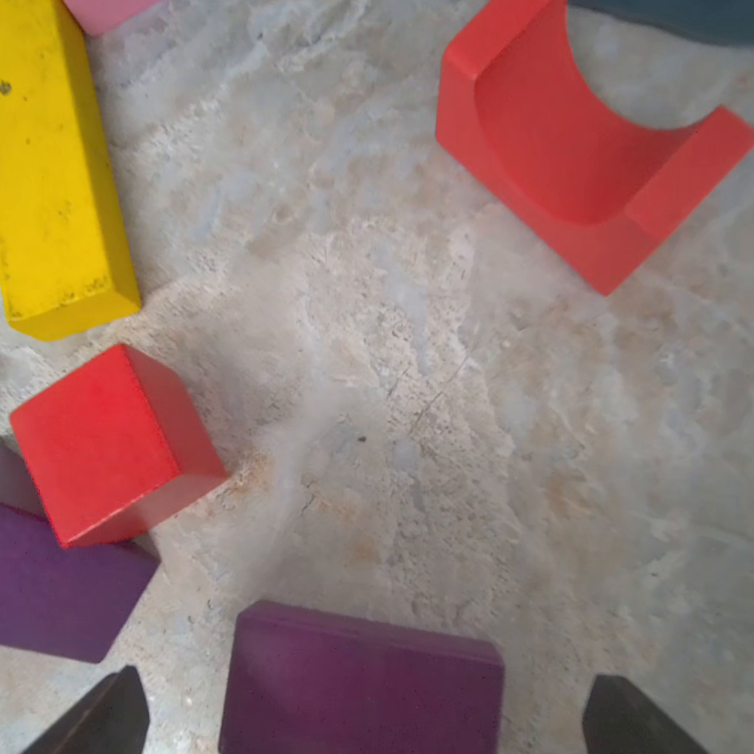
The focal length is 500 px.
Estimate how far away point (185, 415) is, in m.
0.120
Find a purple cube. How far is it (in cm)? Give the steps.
Location: (357, 702)
Opposite edges: (229, 679), (499, 730)
Apparent size = √((499 - 229)² + (730 - 679)²) = 275 px
True size ≈ 5.6 cm
Depth = focal length × true size / apparent size = 500 × 5.6 / 275 = 10.2 cm
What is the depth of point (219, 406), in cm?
13.3
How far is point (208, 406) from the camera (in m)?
0.133
